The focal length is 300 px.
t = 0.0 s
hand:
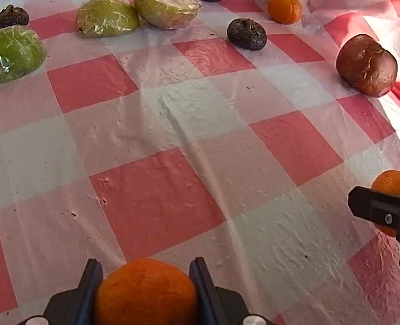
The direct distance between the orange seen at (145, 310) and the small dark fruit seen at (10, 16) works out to 29.0 cm.
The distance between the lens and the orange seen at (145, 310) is 8.2 cm.
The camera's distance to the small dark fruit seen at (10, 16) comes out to 22.7 cm.
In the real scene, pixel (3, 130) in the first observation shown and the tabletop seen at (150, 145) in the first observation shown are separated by 9.7 cm, point to point.
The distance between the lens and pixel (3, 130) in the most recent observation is 16.4 cm.
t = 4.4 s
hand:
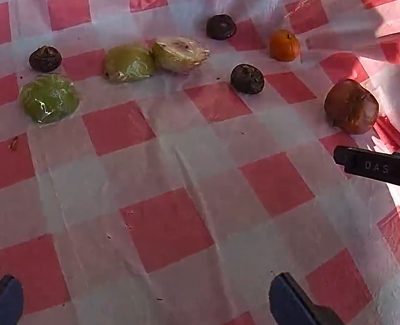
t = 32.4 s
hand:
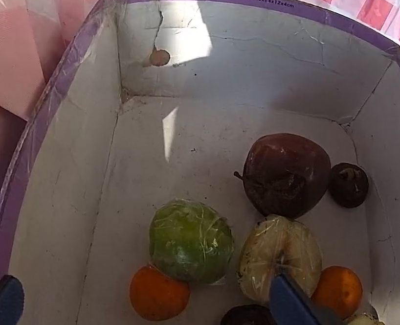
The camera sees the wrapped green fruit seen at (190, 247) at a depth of 17.4 cm.
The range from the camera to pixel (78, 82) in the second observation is 30.5 cm.
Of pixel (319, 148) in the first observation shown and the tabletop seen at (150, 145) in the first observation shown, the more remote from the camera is pixel (319, 148) in the first observation shown.
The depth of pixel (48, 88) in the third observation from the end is 19.5 cm.
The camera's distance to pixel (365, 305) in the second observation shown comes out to 21.4 cm.
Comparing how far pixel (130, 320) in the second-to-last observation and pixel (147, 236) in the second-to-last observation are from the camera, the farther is pixel (147, 236) in the second-to-last observation.
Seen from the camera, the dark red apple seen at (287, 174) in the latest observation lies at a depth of 19.5 cm.
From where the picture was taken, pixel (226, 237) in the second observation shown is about 22.8 cm away.
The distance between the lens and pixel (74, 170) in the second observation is 23.7 cm.
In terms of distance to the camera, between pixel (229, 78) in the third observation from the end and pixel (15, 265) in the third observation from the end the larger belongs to pixel (229, 78) in the third observation from the end.
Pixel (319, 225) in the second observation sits 25.2 cm from the camera.
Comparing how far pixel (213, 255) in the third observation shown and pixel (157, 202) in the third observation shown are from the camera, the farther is pixel (157, 202) in the third observation shown.
